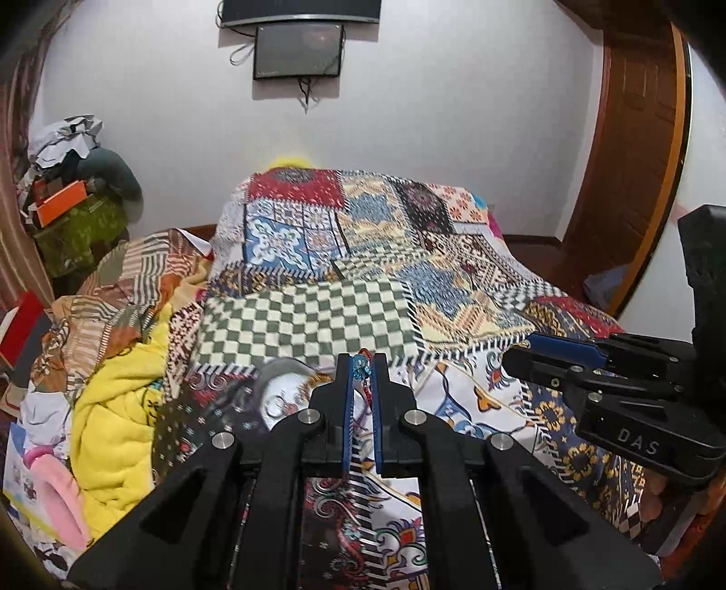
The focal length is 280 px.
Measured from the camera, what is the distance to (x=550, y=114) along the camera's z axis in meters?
1.268

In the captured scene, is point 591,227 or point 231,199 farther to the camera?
point 591,227

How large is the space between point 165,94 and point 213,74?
262 millimetres

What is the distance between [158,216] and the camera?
1204mm

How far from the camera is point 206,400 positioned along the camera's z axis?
217 millimetres

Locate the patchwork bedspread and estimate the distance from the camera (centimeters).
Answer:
[317,312], 31.5 centimeters

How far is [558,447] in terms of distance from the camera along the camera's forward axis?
20.6 cm

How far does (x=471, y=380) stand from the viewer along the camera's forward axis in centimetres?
25.8

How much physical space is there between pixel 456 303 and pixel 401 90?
1281 millimetres

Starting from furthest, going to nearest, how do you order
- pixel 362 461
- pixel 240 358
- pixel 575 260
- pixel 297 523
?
1. pixel 575 260
2. pixel 240 358
3. pixel 362 461
4. pixel 297 523

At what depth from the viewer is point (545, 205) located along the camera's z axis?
176.0 cm

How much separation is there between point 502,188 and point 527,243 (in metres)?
0.596

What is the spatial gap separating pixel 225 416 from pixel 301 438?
0.195 metres

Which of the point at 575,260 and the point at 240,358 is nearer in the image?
the point at 240,358

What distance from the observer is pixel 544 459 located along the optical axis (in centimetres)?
19.5

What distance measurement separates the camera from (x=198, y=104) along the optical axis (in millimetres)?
922

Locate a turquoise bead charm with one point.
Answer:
[361, 366]

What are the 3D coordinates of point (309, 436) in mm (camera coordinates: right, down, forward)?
(-16, 42, 72)

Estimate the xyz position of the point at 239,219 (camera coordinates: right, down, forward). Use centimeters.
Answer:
(-25.8, -15.1, 52.4)
